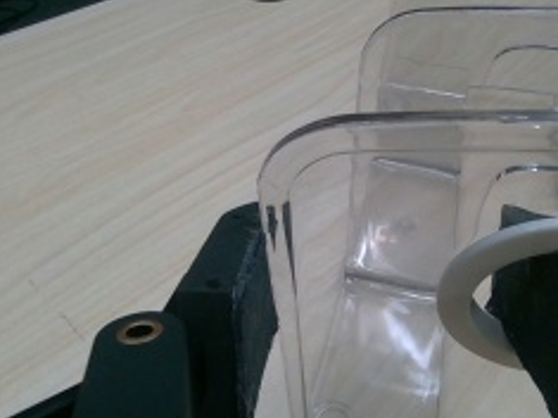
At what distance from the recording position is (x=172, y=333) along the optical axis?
0.222 feet

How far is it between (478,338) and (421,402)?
0.11 m

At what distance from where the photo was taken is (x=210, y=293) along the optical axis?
0.07 m

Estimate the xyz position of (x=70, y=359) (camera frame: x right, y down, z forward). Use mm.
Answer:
(-81, 59, 214)

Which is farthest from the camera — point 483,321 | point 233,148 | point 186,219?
point 233,148

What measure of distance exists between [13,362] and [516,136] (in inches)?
8.37

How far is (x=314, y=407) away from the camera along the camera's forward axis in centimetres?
18.7

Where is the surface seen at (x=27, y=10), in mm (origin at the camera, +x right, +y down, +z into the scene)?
(-894, -714, 1963)

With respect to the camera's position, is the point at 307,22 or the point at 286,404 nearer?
the point at 286,404

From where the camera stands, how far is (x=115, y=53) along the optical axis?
0.39 meters

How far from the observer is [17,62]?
0.38 metres

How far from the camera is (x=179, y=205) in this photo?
0.27m

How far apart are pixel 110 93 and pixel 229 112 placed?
0.08 meters

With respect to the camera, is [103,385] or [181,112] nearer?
[103,385]

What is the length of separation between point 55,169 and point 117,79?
91mm

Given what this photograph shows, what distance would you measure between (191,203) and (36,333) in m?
0.09

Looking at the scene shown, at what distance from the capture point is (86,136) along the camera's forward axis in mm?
318

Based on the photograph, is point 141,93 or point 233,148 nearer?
point 233,148

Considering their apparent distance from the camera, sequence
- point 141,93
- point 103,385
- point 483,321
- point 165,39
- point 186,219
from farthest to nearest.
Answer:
1. point 165,39
2. point 141,93
3. point 186,219
4. point 483,321
5. point 103,385

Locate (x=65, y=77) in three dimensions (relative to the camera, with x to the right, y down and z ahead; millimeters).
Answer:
(-142, -89, 367)

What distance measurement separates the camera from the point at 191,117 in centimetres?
32.4

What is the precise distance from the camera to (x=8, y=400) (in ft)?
0.67

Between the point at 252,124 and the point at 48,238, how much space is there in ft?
0.41
